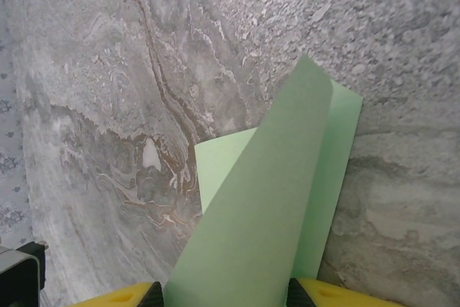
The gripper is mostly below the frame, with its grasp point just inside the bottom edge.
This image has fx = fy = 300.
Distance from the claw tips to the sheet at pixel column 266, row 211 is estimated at 3.3cm.
